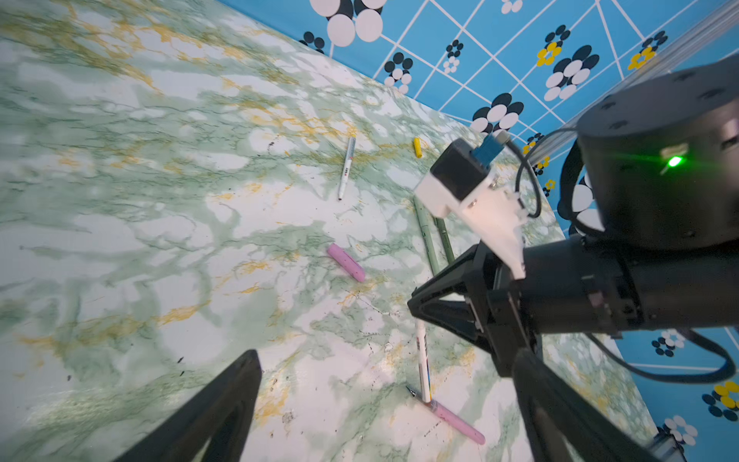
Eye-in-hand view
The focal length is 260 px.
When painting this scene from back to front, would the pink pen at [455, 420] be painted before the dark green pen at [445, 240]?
no
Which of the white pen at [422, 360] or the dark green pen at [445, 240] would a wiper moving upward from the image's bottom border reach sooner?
the white pen
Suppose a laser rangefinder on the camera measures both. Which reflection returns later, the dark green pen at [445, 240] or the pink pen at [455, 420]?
the dark green pen
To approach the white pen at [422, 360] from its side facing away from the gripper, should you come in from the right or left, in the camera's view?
right
